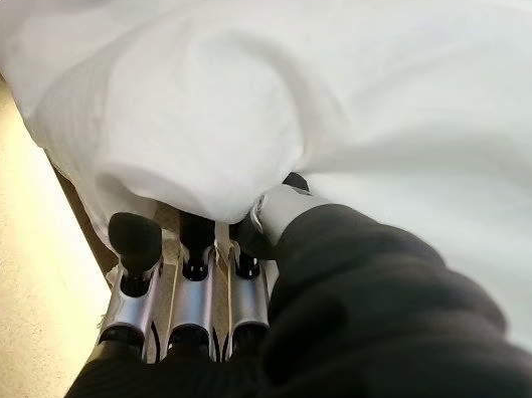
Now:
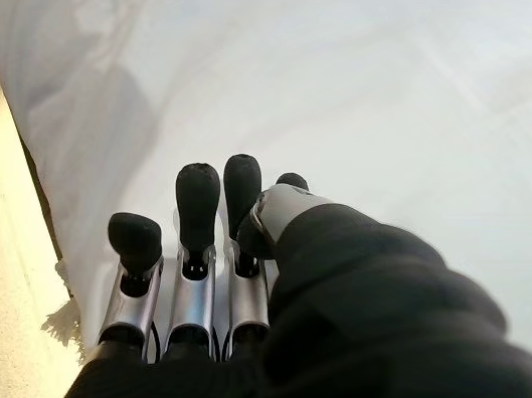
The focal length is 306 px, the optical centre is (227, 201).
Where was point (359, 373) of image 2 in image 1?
on the gripper
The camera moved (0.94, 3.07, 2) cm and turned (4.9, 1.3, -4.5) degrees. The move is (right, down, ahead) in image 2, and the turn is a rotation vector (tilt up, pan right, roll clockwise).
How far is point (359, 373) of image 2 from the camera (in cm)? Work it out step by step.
In image 1: it moves with the camera, so can't triangulate
Estimated depth ≈ 4.2 cm
